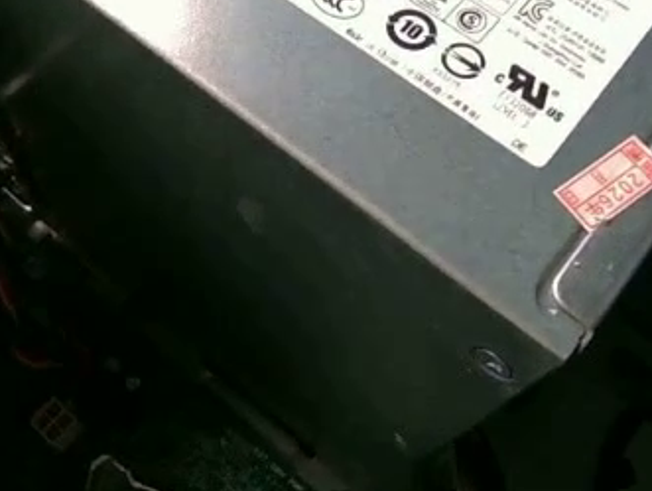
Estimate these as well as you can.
How far does the spot at (194, 204) lie from the point of view of this shot? Use cm. -> 13.9 centimeters
The grey boxy power supply at (389, 144) or the spot at (217, 210): which one is farther away from the camera? -> the spot at (217, 210)
Tell me how far into the scene the spot at (251, 85) sits, measured from the camera. Use cm. -> 10.1 centimeters
What is the direct line distance between the grey boxy power supply at (389, 144) and the spot at (194, 204)? Use cm. -> 5.1 centimeters
Checking: how far is the spot at (465, 70) from my camera right now? Use cm. -> 10.5 centimeters
